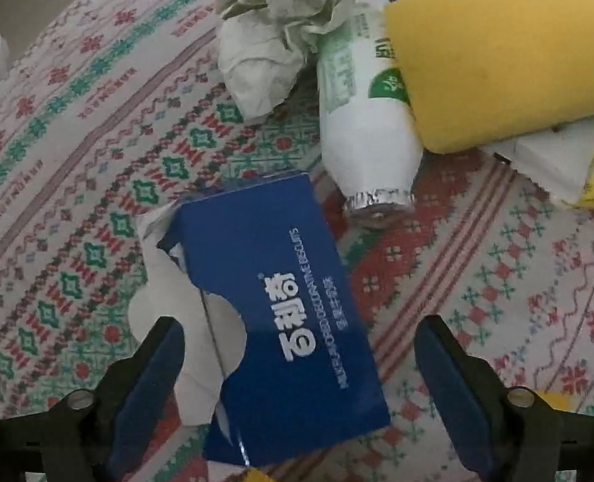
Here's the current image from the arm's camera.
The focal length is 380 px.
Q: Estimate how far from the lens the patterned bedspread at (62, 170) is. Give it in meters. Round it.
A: 0.16 m
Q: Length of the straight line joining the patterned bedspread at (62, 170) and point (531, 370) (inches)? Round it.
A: 9 in
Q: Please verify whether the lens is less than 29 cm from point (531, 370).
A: Yes
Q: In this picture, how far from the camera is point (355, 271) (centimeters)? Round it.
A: 14 cm
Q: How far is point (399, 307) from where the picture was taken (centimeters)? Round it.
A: 14 cm
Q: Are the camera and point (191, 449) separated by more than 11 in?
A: No
